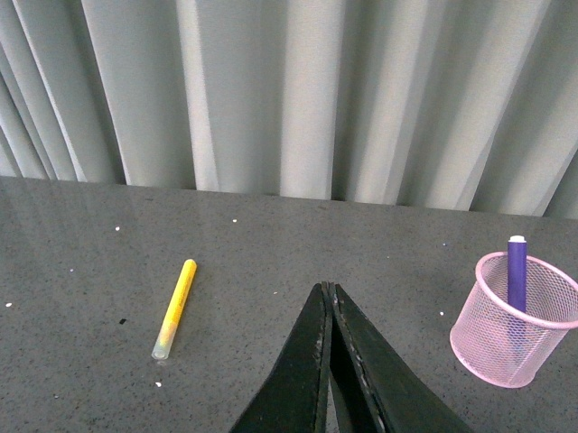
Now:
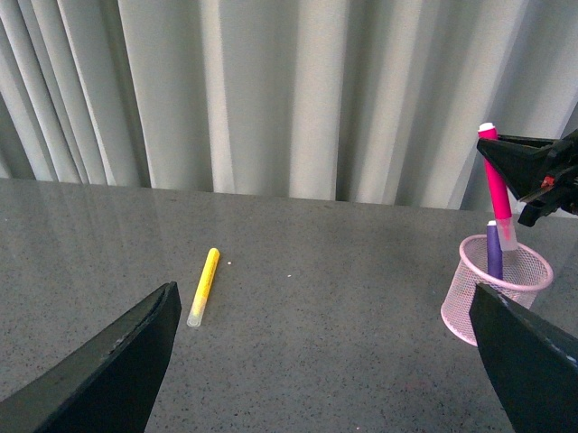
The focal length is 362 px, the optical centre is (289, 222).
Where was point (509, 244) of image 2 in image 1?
[534, 264]
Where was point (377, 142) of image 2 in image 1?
[378, 135]
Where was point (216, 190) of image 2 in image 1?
[198, 188]
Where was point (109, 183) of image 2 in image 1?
[79, 179]
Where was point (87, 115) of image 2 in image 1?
[48, 103]
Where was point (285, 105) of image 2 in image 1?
[274, 94]
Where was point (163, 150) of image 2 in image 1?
[138, 143]
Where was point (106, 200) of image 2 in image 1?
[74, 200]
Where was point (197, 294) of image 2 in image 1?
[166, 318]
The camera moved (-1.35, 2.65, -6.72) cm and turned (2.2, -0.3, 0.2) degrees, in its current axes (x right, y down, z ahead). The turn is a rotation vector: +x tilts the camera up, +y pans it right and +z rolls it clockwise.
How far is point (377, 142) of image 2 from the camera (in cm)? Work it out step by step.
In image 1: (378, 135)
Lens distortion: small
With the camera's turn undone = (378, 135) rotated by (-2.2, 0.3, -0.2) degrees = (379, 149)
Shift in y = 149 - 142 = 7 px, too small to triangulate
Depth by eye ~ 60.9 cm
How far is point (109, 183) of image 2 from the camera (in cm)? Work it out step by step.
In image 1: (79, 179)
Lens distortion: small
With the camera's turn undone = (79, 179) rotated by (-2.2, 0.3, -0.2) degrees = (82, 194)
Shift in x = 82 - 109 = -27 px
Pixels from centre = 82 - 289 = -207 px
Depth = (focal length * move right - pixels from centre * move ahead) / shift = (362 * (-1.35) - (-207) * (-6.72)) / (-27) = (-488.7 - 1391.04) / (-27) = -1879.74 / (-27) = 69.6 cm
